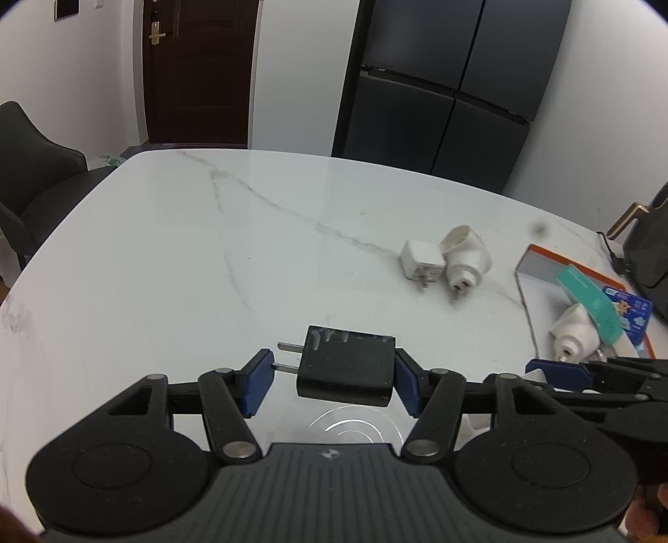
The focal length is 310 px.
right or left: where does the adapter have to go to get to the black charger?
Left.
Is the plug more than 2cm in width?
Yes.
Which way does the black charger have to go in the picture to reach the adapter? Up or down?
Up.
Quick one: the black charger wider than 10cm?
No.
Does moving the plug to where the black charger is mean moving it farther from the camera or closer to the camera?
Closer.
